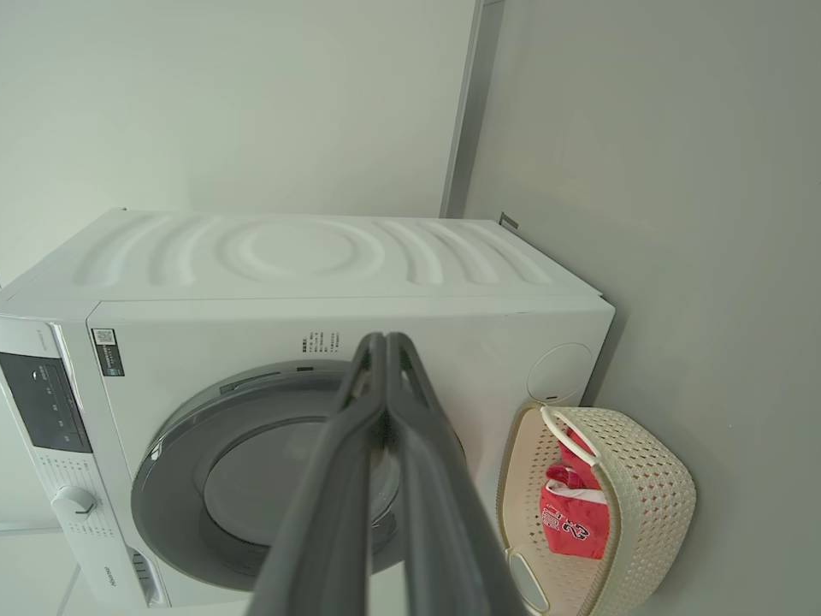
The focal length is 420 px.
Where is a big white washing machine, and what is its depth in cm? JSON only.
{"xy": [171, 336], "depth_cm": 45.1}
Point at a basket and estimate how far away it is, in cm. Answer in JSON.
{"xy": [570, 584], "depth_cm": 57.5}
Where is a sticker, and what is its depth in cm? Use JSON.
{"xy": [107, 349], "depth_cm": 44.5}
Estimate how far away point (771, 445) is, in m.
0.375
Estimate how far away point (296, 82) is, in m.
0.808
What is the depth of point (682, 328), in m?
0.473
